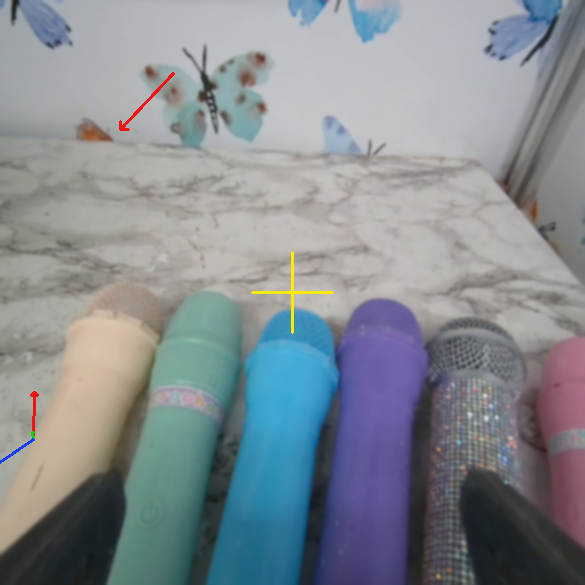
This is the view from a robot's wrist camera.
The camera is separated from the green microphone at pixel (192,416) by 165 millimetres.
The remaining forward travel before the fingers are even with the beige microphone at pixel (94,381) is 72 millimetres.
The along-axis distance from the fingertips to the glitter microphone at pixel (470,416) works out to 66 millimetres.
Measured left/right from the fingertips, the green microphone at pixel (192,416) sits 41 millimetres to the left.
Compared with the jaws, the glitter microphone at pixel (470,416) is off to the right.
